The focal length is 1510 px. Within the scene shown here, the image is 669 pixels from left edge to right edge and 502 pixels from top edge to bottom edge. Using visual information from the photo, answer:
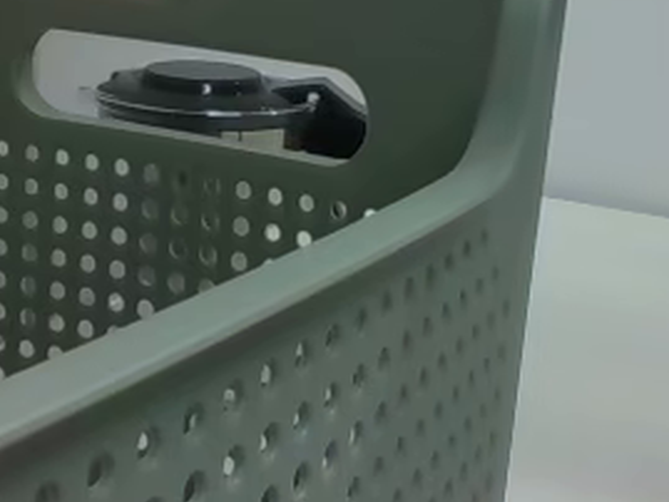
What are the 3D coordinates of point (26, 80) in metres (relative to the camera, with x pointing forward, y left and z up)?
(0.442, 0.091, 0.050)

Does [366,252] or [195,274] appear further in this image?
[195,274]

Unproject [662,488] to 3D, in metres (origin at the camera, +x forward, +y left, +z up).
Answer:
(0.533, -0.114, -0.082)

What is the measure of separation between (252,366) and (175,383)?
0.069ft

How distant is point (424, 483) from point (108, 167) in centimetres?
17.7

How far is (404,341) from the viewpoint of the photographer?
0.883 ft

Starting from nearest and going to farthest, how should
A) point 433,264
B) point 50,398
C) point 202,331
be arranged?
point 50,398 → point 202,331 → point 433,264

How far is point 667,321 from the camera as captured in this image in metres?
0.707

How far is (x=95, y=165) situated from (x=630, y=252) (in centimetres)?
44.2

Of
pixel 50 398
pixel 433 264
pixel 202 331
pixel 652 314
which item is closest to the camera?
pixel 50 398

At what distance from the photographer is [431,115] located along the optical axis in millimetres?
379

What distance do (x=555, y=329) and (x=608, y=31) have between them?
271 mm

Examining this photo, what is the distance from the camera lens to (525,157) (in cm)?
32.0

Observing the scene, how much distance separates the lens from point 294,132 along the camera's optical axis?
569 mm

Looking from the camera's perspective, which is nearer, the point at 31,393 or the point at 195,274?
the point at 31,393

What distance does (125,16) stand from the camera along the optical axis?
16.54 inches

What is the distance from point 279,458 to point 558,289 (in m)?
0.529

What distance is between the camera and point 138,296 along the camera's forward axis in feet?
1.433

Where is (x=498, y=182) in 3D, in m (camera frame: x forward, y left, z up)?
(0.278, -0.030, 0.013)

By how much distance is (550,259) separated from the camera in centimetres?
79.7

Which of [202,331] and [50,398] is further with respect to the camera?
[202,331]

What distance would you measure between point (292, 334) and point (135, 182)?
0.213m

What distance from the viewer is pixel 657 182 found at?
90.0 cm
